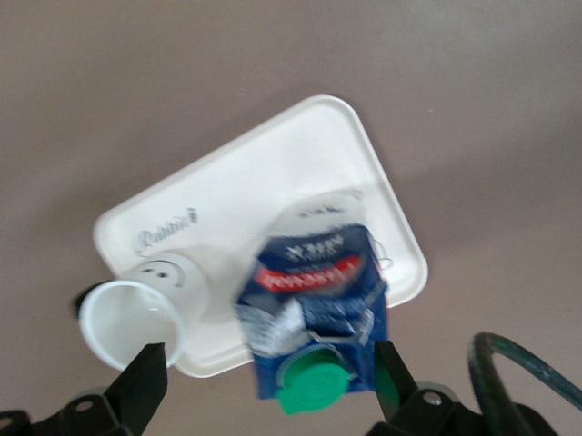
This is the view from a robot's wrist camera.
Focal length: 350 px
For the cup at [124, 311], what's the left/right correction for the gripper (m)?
From here, 0.133 m left.
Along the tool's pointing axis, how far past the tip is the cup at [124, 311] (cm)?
Approximately 13.4 cm.
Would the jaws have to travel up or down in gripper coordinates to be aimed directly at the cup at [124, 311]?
It's down.
